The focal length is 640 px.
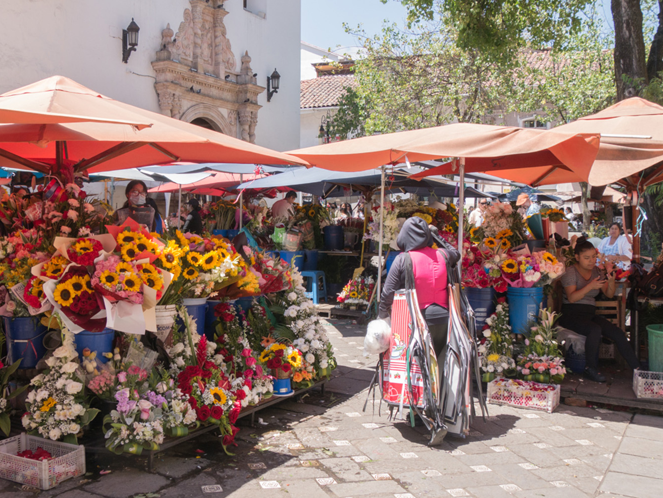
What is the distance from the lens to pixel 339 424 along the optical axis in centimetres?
480

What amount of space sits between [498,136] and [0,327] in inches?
150

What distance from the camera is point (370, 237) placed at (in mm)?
9335

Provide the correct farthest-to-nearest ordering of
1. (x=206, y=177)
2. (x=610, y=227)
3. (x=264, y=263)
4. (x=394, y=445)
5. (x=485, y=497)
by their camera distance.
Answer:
(x=610, y=227)
(x=206, y=177)
(x=264, y=263)
(x=394, y=445)
(x=485, y=497)

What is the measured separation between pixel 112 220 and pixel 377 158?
235 centimetres

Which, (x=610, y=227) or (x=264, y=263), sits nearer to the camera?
(x=264, y=263)

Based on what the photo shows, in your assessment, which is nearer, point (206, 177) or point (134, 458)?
point (134, 458)

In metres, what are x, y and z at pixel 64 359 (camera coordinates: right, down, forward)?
(-1.60, 0.66, 3.74)

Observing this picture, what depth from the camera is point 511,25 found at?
11.0 m

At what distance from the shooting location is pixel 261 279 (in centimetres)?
503

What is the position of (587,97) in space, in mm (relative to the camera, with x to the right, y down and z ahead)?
(8655, -5124, 22094)

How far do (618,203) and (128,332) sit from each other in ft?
59.7

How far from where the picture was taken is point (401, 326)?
4.54 meters

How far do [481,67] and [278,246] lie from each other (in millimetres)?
12625

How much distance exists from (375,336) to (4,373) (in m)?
2.43

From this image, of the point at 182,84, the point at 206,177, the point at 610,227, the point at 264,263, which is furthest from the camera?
the point at 182,84

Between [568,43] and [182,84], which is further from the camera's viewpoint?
[568,43]

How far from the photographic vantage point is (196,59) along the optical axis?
16.9 meters

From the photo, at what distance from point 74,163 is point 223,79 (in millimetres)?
12643

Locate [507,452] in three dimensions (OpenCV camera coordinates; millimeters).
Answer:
(1171, 1364, 4326)

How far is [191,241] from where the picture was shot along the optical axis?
15.1 ft

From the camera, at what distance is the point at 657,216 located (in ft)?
33.3

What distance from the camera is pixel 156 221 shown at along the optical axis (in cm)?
676
